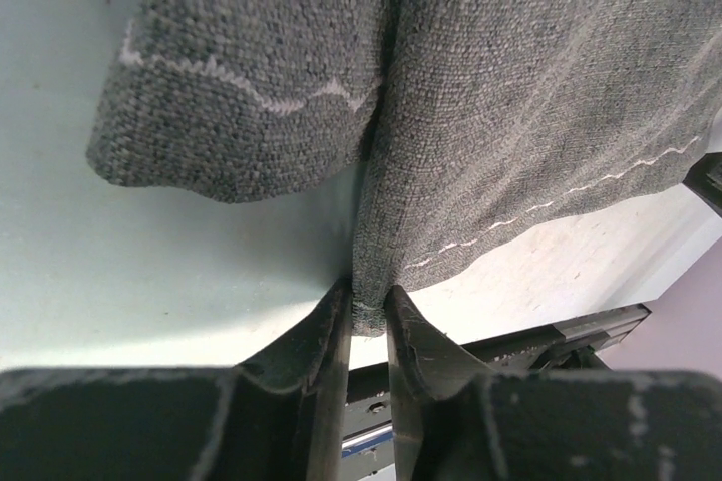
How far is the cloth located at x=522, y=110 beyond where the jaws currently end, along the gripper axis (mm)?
~22 mm.
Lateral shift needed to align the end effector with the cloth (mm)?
Right: 43 mm.
